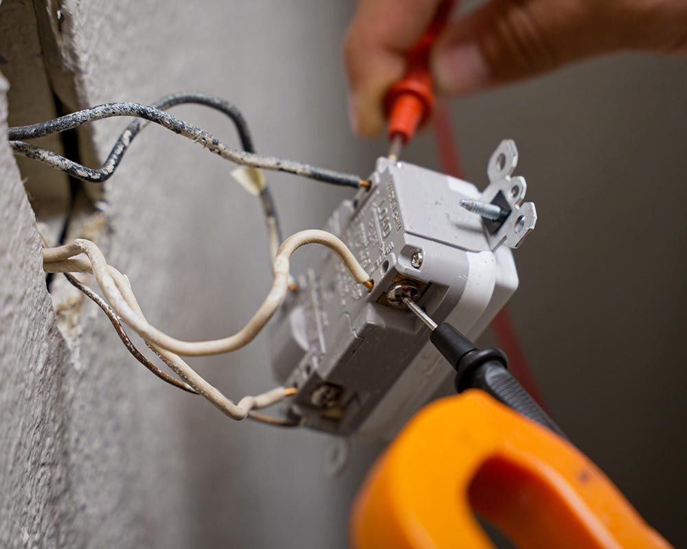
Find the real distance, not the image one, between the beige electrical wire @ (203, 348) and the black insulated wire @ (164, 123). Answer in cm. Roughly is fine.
6 cm
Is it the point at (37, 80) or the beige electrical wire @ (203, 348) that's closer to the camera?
The beige electrical wire @ (203, 348)
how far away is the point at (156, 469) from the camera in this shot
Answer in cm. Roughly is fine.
33 cm
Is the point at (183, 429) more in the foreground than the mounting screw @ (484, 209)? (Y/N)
N
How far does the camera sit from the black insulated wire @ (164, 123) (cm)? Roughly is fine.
24 cm
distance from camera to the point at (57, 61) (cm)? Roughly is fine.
25 cm
